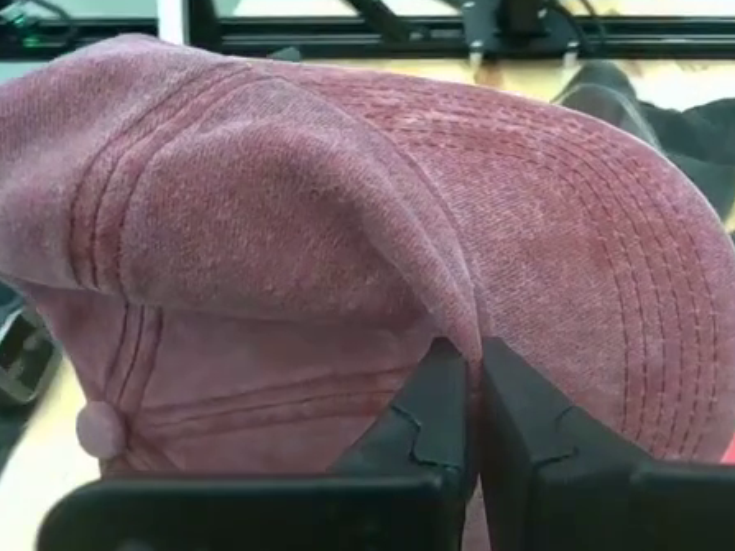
Measured from the camera, the closer of the spot at pixel (651,222) and the spot at pixel (78,342) is the spot at pixel (651,222).
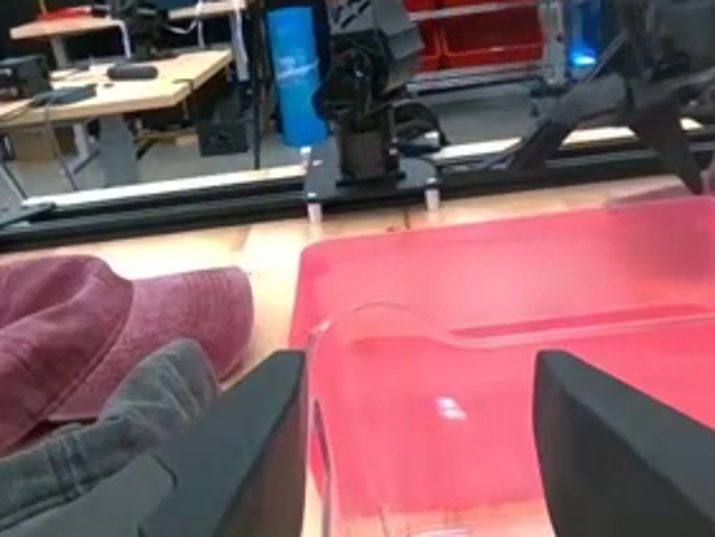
Measured from the camera, the closer of the spot at pixel (522,36) and the spot at pixel (372,283) is the spot at pixel (372,283).
